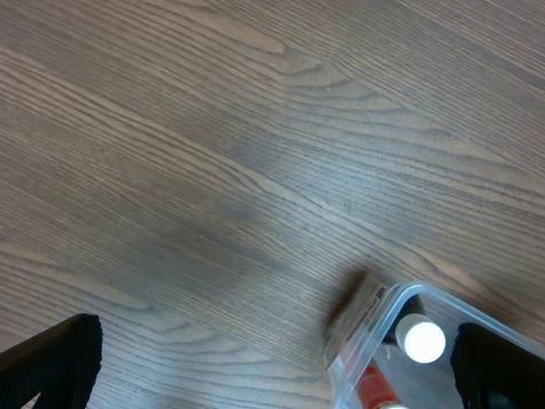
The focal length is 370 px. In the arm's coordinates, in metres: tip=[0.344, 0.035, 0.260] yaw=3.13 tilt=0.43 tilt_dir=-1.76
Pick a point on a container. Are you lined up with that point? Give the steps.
Container: at (422, 381)
Spot straight below the gripper: (252, 231)
Offset right in the image: about 0.178 m
Offset up in the image: about -0.157 m
Image right, in the arm's axes = (cos(yaw), sin(yaw)) = (cos(3.13), sin(3.13)) = (-1.000, 0.012)
Image up, in the arm's axes = (-sin(yaw), cos(yaw)) = (-0.012, -1.000)
Move = offset right * image right + offset up * image up = 0.178 * (-1.000, 0.012) + (-0.157) * (-0.012, -1.000) = (-0.176, 0.159) m
Target = tip + move = (0.344, 0.035) + (-0.176, 0.159) = (0.168, 0.194) m
Length of the move = sqrt((-0.176)^2 + 0.159^2) = 0.237 m
Lined up (within 0.02 m)? 0.237 >= 0.02, so no
